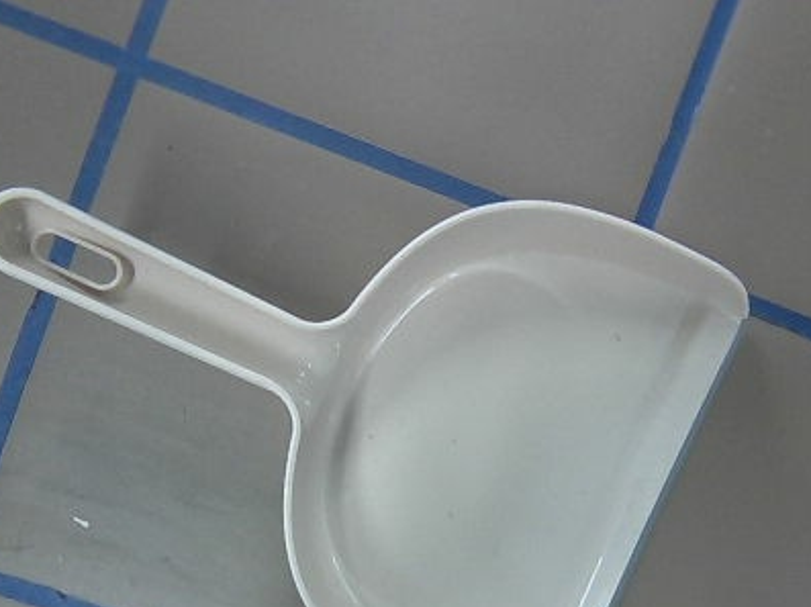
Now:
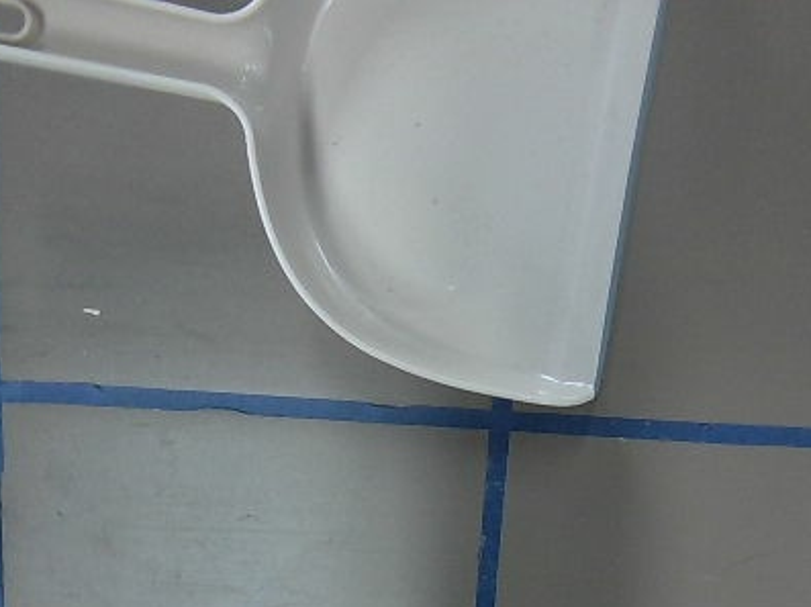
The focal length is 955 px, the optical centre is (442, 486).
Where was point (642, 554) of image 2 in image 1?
out of view
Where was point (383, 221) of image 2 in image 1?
[394, 518]
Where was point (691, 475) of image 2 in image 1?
out of view
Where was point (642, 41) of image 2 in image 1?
[680, 427]
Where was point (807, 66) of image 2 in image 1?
out of view
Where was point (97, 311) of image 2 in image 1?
[86, 523]
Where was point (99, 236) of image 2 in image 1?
[114, 452]
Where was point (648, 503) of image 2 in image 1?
out of view
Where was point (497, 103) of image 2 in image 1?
[533, 442]
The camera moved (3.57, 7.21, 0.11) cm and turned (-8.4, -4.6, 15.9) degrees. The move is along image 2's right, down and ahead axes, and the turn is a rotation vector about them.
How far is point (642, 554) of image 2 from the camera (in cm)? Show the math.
In image 1: out of view, so can't triangulate
Depth ≈ 46.9 cm
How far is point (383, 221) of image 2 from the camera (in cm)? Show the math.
In image 1: (394, 518)
Lens distortion: small
Corrected for the turn = (394, 518) rotated by (8.4, 4.6, -15.9) degrees = (461, 381)
Disparity in y = 381 - 221 = 160 px
Pixels from centre = 381 - 486 = -105 px
Depth = (focal length × move down - pixels from centre × move ahead) / disparity = (955 × 7.21 - (-105) × 0.11) / 160 = (6885.55 - (-11.55)) / 160 = 6897.1 / 160 = 43.1 cm
